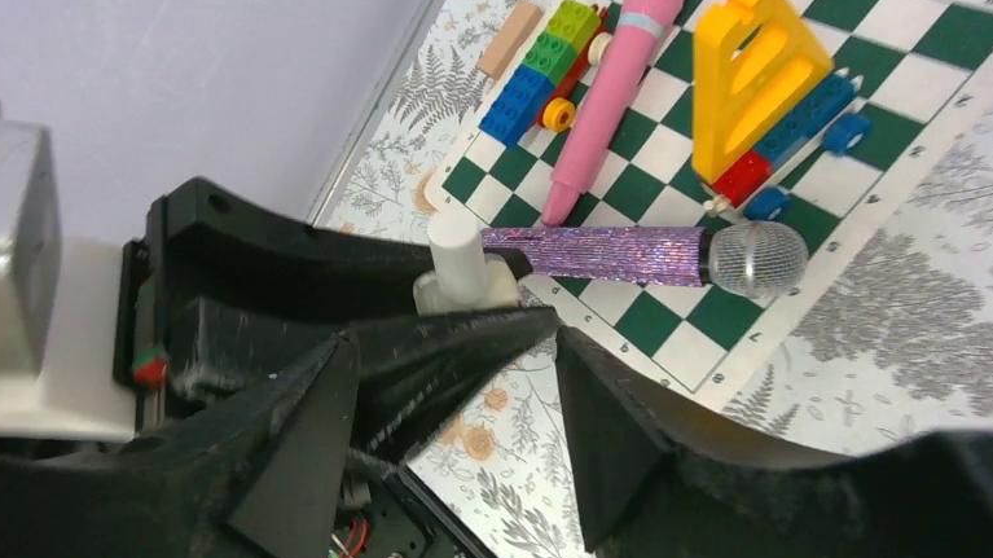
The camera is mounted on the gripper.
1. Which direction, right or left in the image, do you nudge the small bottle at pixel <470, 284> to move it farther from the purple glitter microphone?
left
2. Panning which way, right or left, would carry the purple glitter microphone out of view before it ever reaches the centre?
left
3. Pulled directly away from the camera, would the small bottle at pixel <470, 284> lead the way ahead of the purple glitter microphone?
no
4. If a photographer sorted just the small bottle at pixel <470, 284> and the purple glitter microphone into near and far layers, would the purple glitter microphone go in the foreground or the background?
the background
